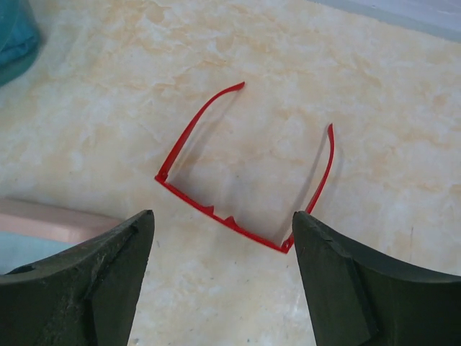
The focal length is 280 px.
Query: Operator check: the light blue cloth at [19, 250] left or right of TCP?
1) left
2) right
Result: 1
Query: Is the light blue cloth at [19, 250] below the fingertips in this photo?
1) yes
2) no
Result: 1
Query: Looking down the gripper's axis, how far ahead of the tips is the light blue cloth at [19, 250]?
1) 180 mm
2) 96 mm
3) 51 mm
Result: 3
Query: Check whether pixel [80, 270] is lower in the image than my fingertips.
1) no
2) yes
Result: 2
